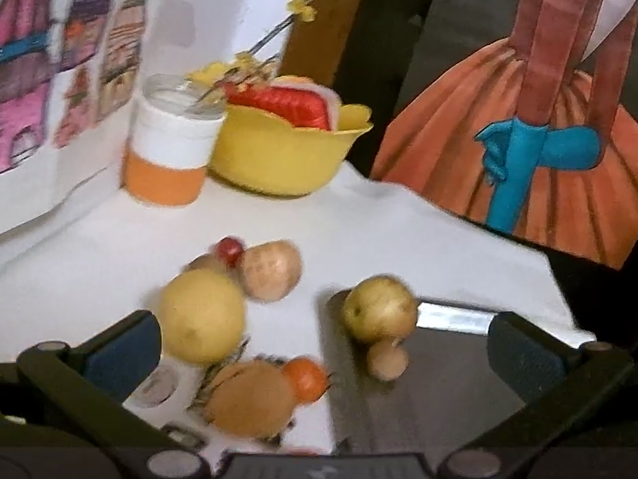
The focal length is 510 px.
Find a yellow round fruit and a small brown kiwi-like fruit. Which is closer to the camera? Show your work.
Yellow round fruit: pixel (202, 306), depth ≈ 27.7 cm
Small brown kiwi-like fruit: pixel (252, 402), depth ≈ 24.6 cm
Compare the depths: 24.6 < 27.7
Answer: small brown kiwi-like fruit
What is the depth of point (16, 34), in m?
0.236
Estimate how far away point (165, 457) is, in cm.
6.1
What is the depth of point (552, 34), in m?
0.827
